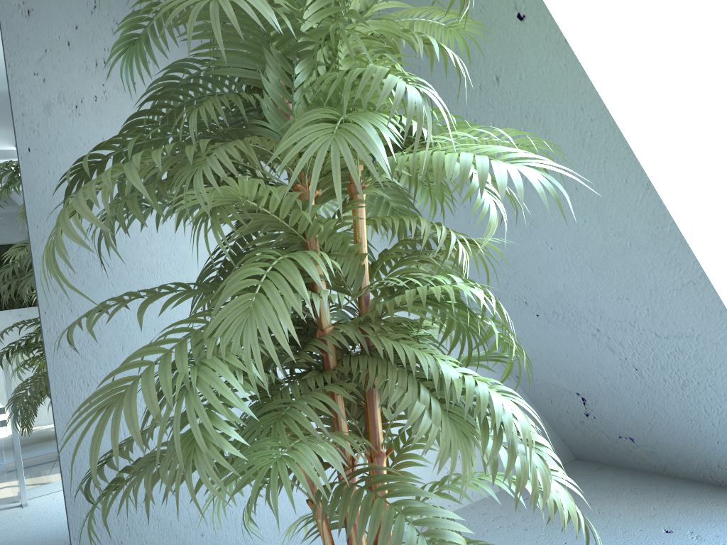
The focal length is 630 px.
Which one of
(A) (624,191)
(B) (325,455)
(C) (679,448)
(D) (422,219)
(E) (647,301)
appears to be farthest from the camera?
(C) (679,448)

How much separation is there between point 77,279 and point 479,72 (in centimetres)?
135

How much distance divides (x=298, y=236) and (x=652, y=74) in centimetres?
121

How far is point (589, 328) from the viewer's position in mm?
2293

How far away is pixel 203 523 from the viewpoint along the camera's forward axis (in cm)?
207

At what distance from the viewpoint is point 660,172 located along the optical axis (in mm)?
1716

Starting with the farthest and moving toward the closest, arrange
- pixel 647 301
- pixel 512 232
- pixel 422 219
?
pixel 512 232
pixel 647 301
pixel 422 219

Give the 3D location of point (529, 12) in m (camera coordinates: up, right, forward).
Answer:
(0.64, 0.41, 1.55)

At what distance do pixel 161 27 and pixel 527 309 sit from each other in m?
1.67

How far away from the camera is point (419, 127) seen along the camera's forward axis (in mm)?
742

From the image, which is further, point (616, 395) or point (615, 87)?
point (616, 395)

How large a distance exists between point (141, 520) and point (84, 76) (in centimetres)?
141

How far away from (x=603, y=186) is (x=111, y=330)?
1540mm

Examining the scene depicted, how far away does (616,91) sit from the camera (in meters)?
1.64

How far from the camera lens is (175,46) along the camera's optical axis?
2161mm

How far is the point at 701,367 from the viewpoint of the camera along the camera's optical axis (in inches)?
82.1

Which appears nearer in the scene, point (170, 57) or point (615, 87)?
point (615, 87)

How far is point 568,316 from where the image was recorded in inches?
91.4

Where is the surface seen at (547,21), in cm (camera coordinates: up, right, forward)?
(61, 45, 154)

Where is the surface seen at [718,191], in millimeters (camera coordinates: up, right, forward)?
(240, 1058, 1875)

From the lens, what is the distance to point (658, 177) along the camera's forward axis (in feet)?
5.60

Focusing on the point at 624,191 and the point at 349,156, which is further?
the point at 624,191

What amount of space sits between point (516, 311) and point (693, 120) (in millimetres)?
959
